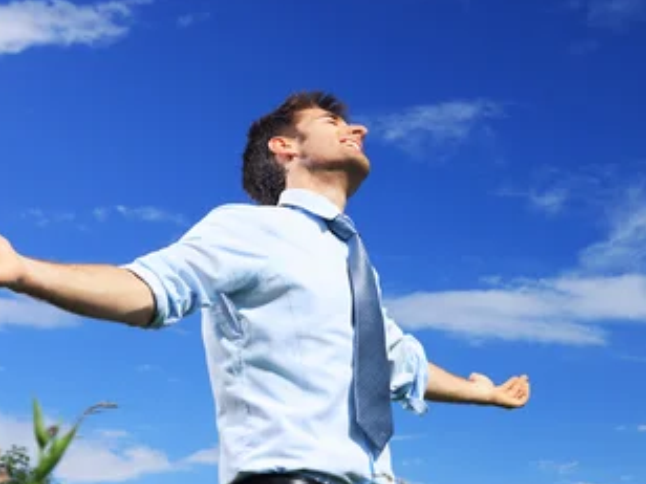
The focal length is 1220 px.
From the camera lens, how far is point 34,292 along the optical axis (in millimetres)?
2894

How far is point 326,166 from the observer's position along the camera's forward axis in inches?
187

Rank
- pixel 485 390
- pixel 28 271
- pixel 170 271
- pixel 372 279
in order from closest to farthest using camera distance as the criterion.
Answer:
1. pixel 28 271
2. pixel 170 271
3. pixel 372 279
4. pixel 485 390

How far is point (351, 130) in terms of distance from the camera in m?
4.88

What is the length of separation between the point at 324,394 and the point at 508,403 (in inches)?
67.0

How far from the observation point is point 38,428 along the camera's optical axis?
0.96m

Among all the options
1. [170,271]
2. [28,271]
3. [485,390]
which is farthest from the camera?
[485,390]

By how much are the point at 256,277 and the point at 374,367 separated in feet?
1.68

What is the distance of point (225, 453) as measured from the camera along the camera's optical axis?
12.8ft

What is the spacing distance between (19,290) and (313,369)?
4.33 feet

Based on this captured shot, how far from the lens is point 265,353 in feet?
12.9

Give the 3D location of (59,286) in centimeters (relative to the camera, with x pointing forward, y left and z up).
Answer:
(299, 62, -11)

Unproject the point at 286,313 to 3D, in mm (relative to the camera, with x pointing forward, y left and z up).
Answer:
(4016, 119, -233)

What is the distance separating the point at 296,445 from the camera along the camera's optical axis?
12.3 ft

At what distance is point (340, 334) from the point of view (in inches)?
161

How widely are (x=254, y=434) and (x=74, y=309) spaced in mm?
935

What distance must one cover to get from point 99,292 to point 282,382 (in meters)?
0.91

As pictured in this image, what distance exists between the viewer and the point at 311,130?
4900 mm

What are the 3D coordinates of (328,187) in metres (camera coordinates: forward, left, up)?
(4.74, -0.02, 0.21)

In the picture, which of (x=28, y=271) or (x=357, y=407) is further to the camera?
(x=357, y=407)

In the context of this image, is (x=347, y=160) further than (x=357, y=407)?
Yes

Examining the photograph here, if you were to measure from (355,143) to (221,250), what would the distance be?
1068mm

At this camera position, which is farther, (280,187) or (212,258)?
(280,187)
